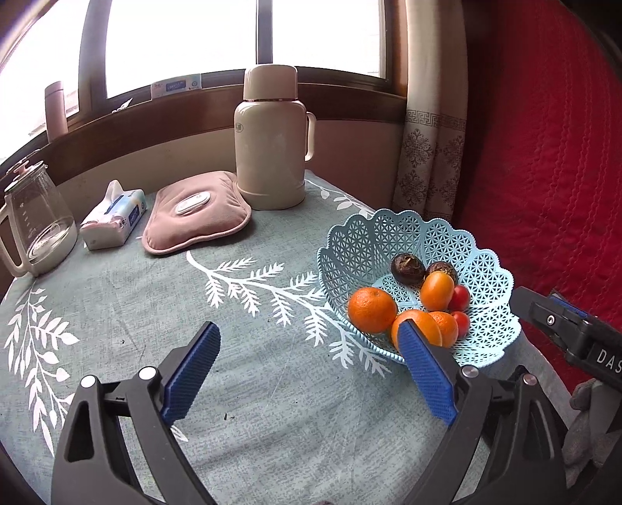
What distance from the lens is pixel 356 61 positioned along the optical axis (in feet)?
2.216

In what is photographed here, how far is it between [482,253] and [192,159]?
0.617m

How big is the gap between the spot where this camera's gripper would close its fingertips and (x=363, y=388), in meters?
0.091

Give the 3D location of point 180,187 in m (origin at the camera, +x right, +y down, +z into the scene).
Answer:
(-0.228, -0.124, 0.371)

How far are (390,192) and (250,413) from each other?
977 millimetres

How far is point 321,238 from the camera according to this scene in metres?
0.328

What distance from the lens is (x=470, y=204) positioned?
0.821 metres

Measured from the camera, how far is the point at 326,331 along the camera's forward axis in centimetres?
21.2

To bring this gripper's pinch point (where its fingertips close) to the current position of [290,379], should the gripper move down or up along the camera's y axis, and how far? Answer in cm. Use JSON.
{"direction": "down", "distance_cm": 6.4}

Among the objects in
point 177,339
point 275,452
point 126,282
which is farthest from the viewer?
point 126,282

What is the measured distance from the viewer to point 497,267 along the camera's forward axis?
0.214 meters

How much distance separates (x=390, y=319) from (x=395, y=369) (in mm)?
48

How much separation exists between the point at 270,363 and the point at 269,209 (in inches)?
10.71

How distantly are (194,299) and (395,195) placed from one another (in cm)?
91.0

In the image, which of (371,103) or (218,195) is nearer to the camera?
(218,195)

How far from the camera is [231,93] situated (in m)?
0.464

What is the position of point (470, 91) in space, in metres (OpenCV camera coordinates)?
(0.674, -0.690, 0.641)

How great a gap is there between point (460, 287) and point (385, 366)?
123 millimetres

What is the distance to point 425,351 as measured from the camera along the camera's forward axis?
82mm

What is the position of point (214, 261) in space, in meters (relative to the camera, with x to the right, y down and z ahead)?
(-0.115, 0.006, 0.278)

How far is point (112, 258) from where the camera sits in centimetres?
27.4

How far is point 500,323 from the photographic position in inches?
6.80

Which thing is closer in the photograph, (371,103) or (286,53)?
(286,53)

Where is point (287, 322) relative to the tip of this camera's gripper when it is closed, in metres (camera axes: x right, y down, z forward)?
(-0.020, 0.027, 0.089)

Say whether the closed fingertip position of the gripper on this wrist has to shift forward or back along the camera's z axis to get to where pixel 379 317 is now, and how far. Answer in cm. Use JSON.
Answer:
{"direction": "forward", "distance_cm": 4.3}

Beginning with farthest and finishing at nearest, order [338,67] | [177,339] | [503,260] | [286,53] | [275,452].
[503,260]
[338,67]
[286,53]
[177,339]
[275,452]

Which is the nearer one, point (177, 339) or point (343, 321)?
point (343, 321)
